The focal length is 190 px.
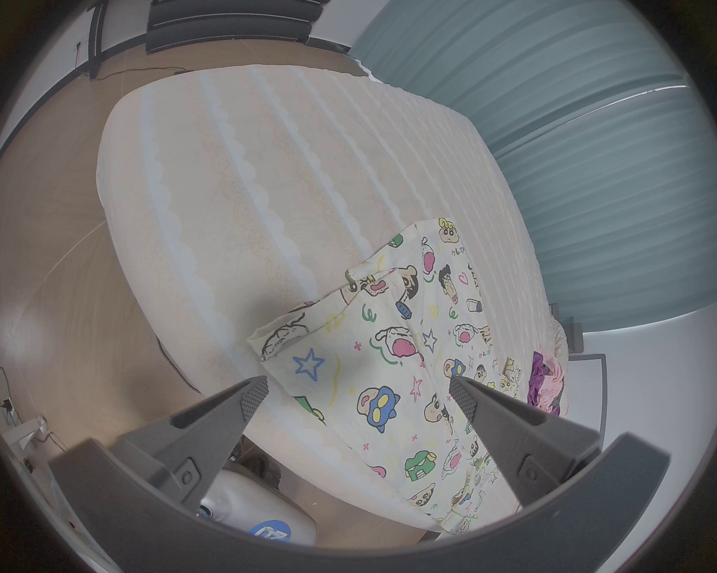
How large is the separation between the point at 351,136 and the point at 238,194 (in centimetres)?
18.9

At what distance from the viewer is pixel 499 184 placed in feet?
2.359

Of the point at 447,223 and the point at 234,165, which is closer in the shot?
the point at 234,165

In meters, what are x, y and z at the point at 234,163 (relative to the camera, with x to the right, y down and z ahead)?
(-0.112, -0.113, 0.141)

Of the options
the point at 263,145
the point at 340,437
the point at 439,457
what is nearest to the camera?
the point at 340,437

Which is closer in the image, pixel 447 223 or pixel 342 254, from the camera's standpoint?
pixel 342 254

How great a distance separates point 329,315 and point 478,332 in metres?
0.303

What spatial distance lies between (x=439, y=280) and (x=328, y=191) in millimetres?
193

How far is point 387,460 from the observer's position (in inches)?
6.19

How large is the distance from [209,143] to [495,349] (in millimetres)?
567

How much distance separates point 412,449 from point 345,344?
0.158 meters

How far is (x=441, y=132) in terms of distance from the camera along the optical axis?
454 millimetres

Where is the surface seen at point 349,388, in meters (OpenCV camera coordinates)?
(-0.006, 0.085, 0.150)

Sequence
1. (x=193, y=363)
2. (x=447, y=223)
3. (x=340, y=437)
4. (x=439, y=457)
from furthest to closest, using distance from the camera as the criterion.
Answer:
(x=447, y=223), (x=439, y=457), (x=340, y=437), (x=193, y=363)

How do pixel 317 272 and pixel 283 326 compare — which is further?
pixel 317 272

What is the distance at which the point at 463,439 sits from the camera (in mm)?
249

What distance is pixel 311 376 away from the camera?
13.6 cm

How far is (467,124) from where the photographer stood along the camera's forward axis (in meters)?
0.729

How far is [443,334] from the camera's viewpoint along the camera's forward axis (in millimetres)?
251

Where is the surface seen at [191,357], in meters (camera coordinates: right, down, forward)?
(-0.117, 0.050, 0.106)

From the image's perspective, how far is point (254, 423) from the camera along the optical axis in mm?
120

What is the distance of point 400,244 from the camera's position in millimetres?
235

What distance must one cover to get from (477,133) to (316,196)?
4.040 feet
